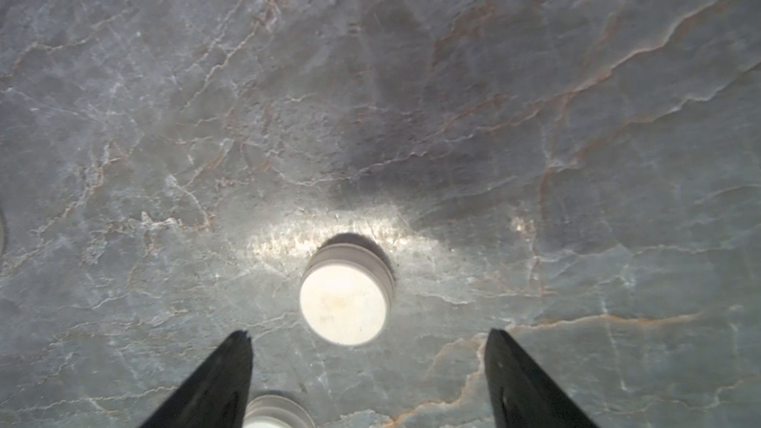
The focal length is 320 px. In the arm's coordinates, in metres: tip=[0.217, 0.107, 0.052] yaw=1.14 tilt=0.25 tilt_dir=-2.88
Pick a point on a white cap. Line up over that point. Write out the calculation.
White cap: pixel (346, 285)
Going straight down, the gripper lands at: (381, 284)
Error right in the picture: about -0.014 m
Error up in the picture: about -0.002 m
Picture right, in the arm's axes = (cos(yaw), sin(yaw)) = (cos(1.14), sin(1.14)) = (0.418, 0.909)
Picture up, in the arm's axes = (-sin(yaw), cos(yaw)) = (-0.909, 0.418)
Move = error right * picture right + error up * picture up = -0.014 * (0.418, 0.909) + (-0.002) * (-0.909, 0.418) = (-0.004, -0.014) m
New position = tip + move = (0.217, 0.107) + (-0.004, -0.014) = (0.213, 0.093) m
Distance to move = sqrt((-0.004)^2 + (-0.014)^2) = 0.015 m
Already lined up (within 0.02 m)? 0.015 < 0.02, so yes
